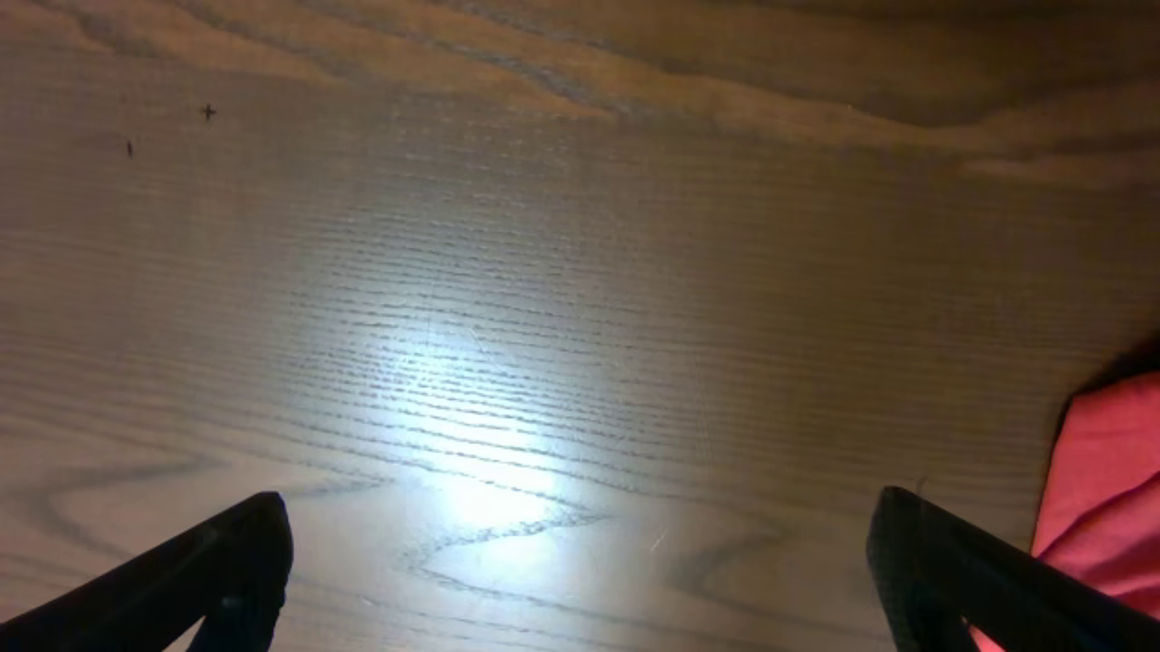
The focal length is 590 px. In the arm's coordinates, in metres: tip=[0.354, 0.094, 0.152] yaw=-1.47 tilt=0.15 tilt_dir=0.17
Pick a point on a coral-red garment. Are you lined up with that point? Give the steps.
Coral-red garment: pixel (1097, 527)
Where the gripper would land: (580, 299)
Offset right in the picture ≈ 0.242 m
Offset up in the picture ≈ -0.104 m
Picture right, in the arm's axes = (cos(yaw), sin(yaw)) = (cos(-1.47), sin(-1.47)) = (0.101, -0.995)
Picture up, in the arm's axes = (-sin(yaw), cos(yaw)) = (0.995, 0.101)
Move = offset right * picture right + offset up * picture up = 0.242 * (0.101, -0.995) + (-0.104) * (0.995, 0.101) = (-0.079, -0.251) m
New position = tip + move = (0.354, 0.094) + (-0.079, -0.251) = (0.275, -0.157) m
Distance to move = sqrt((-0.079)^2 + (-0.251)^2) = 0.263 m
Lined up (within 0.02 m)? 0.263 >= 0.02, so no
